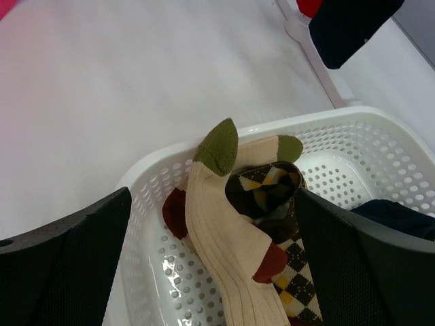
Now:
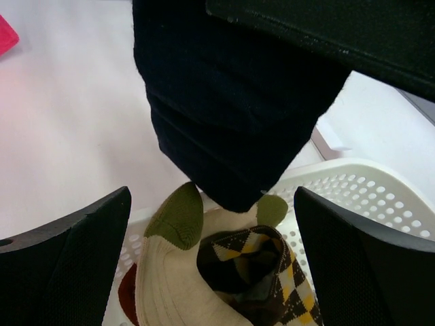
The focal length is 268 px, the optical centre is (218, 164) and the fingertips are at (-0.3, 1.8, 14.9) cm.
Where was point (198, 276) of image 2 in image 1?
[226, 201]
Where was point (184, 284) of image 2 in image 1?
[217, 205]
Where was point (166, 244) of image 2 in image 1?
[206, 170]
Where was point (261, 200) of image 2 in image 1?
[281, 140]
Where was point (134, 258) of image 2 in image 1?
[173, 184]
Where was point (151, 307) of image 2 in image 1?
[196, 218]
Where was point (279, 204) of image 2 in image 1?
[296, 144]
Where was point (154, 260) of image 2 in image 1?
[197, 183]
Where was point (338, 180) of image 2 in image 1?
[348, 126]
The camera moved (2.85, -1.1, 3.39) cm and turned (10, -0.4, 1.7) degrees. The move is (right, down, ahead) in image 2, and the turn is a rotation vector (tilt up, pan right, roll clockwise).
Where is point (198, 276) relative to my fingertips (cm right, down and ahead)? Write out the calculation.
In image 1: (226, 201)
Lens distortion: small
With the camera's turn undone = (226, 201) rotated by (-10, 0.4, -1.7) degrees = (230, 250)
Shift in x = 230 − 198 = 32 px
Pixels from centre = 230 − 218 = 12 px
Depth = (focal length × move right − pixels from centre × move ahead) ÷ shift = (268 × 2.85 − 12 × 3.39) ÷ 32 = (763.8 − 40.68) ÷ 32 = 723.12 ÷ 32 = 22.6 cm
Right of the camera = (x − centre x) × depth ÷ focal length = (198 − 218) × 22.6 ÷ 268 = -1.7 cm
Down from the camera = (y − centre y) × depth ÷ focal length = (276 − 164) × 22.6 ÷ 268 = 9.4 cm
From the fingertips = (right, down, depth) − fingertips = (-1.7, 9.4, 22.6) − (-0.3, 1.8, 14.9) = (-1.4, 7.6, 7.7) cm
Between the fingers? no
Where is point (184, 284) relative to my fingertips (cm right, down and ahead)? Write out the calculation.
In image 1: (217, 205)
Lens distortion: small
With the camera's turn undone = (217, 205) rotated by (-10, 0.4, -1.7) degrees = (221, 255)
Shift in x = 221 − 184 = 37 px
Pixels from centre = 221 − 218 = 3 px
Depth = (focal length × move right − pixels from centre × move ahead) ÷ shift = (268 × 2.85 − 3 × 3.39) ÷ 37 = (763.8 − 10.17) ÷ 37 = 753.63 ÷ 37 = 20.4 cm
Right of the camera = (x − centre x) × depth ÷ focal length = (184 − 218) × 20.4 ÷ 268 = -2.6 cm
Down from the camera = (y − centre y) × depth ÷ focal length = (284 − 164) × 20.4 ÷ 268 = 9.1 cm
From the fingertips = (right, down, depth) − fingertips = (-2.6, 9.1, 20.4) − (-0.3, 1.8, 14.9) = (-2.3, 7.3, 5.5) cm
Between the fingers? no
